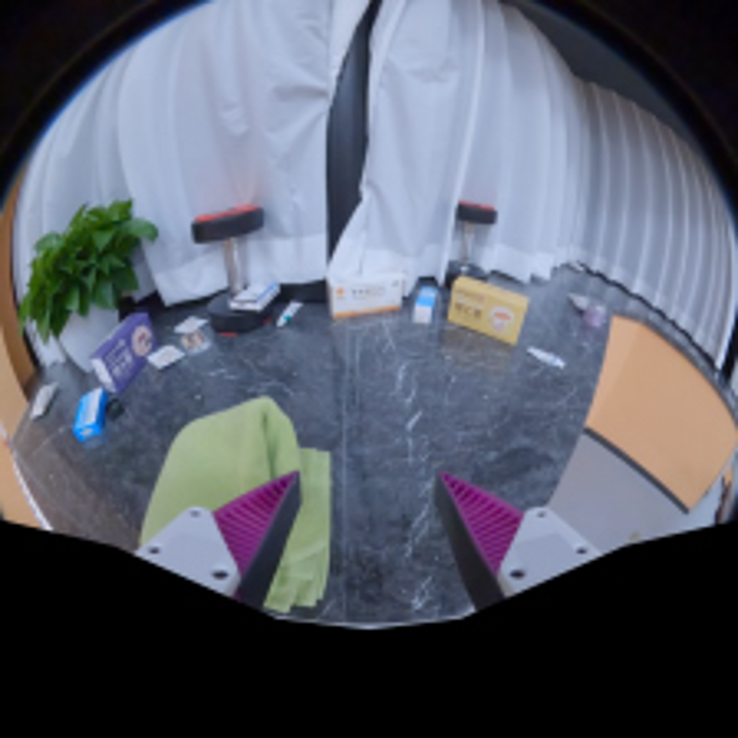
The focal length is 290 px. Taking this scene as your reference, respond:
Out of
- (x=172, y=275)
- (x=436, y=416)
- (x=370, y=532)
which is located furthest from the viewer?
(x=172, y=275)

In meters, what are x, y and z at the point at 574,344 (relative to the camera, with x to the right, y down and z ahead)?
(0.538, -0.062, 0.612)

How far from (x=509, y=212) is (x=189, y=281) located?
1.004 meters

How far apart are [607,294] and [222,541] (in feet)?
5.386

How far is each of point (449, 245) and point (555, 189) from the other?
56.4 centimetres

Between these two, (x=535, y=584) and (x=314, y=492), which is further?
(x=314, y=492)

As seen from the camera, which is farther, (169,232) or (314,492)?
(169,232)

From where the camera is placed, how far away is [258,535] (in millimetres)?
90

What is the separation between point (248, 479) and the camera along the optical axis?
0.234 metres

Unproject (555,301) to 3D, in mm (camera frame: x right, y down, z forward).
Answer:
(646, -231, 833)

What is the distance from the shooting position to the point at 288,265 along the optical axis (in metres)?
0.624

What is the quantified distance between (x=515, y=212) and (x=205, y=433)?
41.28 inches

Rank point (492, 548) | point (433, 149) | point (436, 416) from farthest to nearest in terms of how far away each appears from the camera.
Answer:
point (433, 149), point (436, 416), point (492, 548)

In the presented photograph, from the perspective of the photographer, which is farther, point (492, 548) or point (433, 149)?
point (433, 149)

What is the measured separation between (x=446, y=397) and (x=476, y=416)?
59 mm

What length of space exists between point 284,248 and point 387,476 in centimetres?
53.1

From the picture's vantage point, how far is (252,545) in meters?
0.083

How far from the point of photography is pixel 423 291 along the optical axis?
2.244 feet

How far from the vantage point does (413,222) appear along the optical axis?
60.1 centimetres

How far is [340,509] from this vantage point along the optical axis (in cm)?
29.9

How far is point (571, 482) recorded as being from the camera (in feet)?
4.004

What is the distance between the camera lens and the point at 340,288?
0.615 metres

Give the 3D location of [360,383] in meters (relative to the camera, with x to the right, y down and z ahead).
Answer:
(-0.014, 0.026, 0.472)
